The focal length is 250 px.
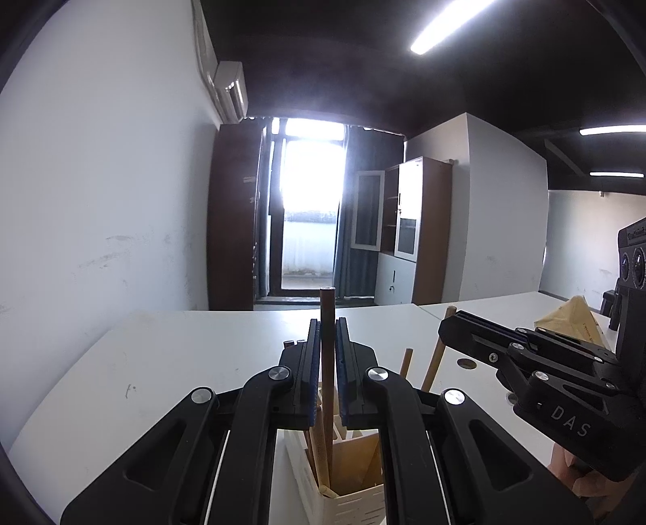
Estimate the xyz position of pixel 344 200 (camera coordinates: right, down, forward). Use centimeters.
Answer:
(20.3, -81.7, 293.0)

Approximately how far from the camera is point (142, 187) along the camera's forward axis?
79.5 centimetres

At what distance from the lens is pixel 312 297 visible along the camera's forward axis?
3182mm

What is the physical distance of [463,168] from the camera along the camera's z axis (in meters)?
1.959

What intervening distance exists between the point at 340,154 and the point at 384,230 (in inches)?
45.20

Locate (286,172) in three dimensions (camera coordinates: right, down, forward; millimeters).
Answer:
(-519, -1215, 2963)

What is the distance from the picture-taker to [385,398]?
0.066 metres

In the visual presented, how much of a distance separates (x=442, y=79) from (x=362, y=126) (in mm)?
1229

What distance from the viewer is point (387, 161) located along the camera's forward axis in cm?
290.5

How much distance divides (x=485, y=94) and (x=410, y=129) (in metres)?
1.193

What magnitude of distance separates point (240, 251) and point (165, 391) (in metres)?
1.750

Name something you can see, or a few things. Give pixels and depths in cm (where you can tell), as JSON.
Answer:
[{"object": "white slotted utensil holder", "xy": [347, 503]}, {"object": "white table", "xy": [182, 355], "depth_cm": 50.1}, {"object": "dark brown wooden stick", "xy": [327, 307], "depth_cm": 11.4}, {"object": "brown paper bag", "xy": [573, 319]}]

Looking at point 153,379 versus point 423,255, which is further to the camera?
point 423,255

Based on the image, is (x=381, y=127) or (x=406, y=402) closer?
(x=406, y=402)

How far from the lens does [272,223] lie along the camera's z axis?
3.003 metres

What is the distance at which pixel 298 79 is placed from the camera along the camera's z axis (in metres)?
2.029

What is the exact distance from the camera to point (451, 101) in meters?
2.064

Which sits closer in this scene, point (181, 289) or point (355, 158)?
point (181, 289)
